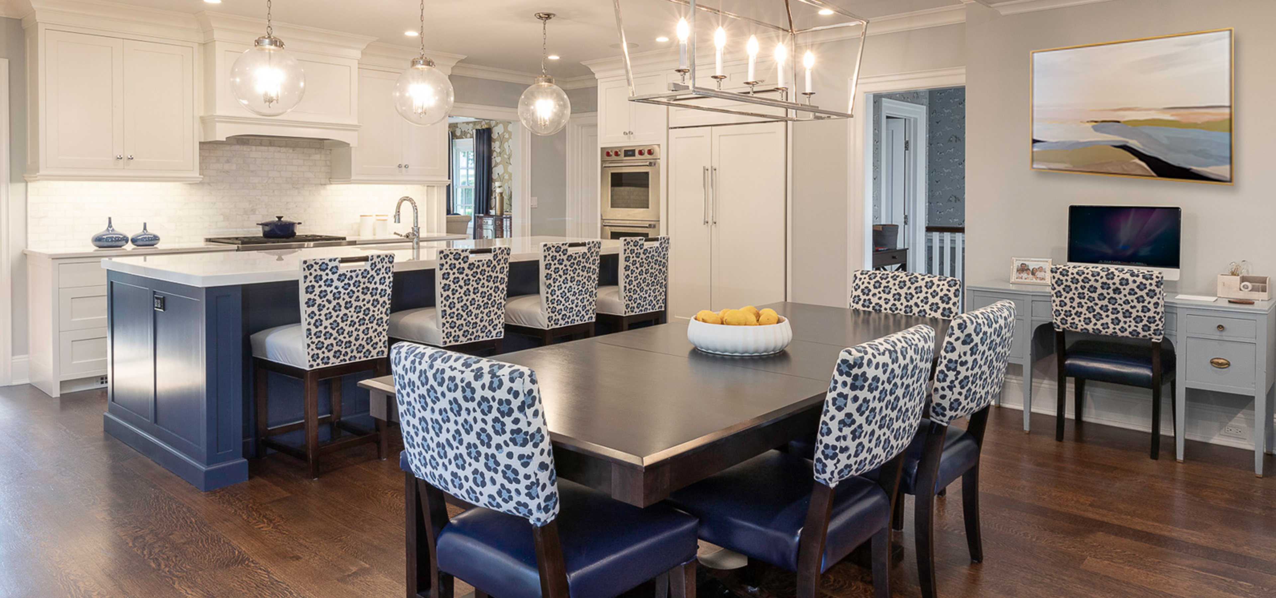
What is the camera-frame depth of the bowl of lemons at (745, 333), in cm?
262.5
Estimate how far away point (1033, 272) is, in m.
4.609
